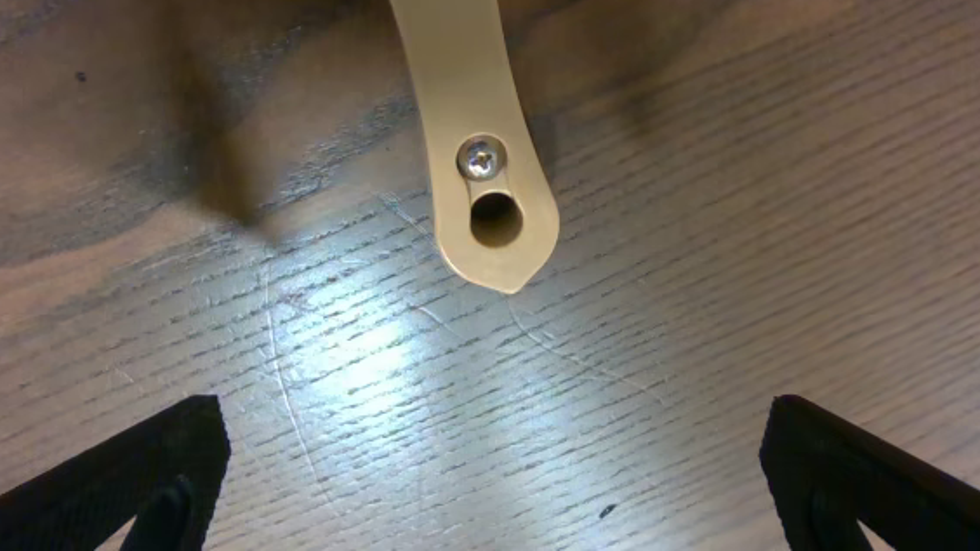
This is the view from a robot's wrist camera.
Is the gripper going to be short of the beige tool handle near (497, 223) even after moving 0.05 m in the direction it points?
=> no
